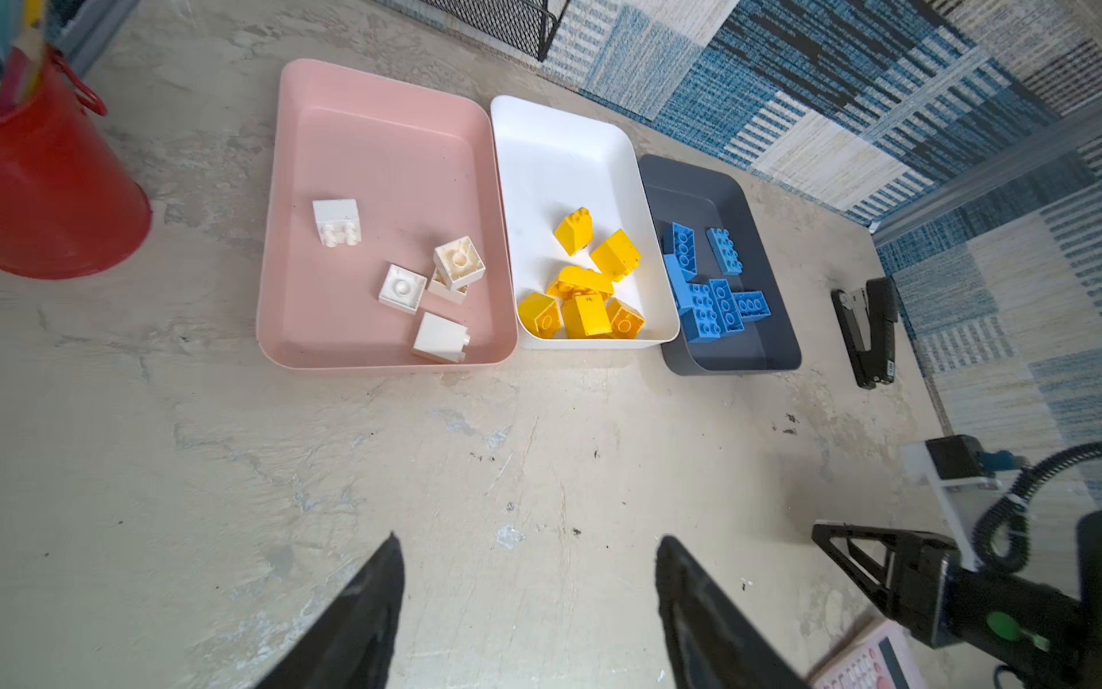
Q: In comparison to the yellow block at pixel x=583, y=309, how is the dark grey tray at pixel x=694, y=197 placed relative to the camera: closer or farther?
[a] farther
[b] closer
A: a
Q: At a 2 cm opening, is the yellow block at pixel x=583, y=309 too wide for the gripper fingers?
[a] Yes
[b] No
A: a
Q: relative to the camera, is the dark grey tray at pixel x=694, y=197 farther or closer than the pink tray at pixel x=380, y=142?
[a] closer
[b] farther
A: b
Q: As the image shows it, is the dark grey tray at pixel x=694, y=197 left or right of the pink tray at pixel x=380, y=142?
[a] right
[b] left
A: a
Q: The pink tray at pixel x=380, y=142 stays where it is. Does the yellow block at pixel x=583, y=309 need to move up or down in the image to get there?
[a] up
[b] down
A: a
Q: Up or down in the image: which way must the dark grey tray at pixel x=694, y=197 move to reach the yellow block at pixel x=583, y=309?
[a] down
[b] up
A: a
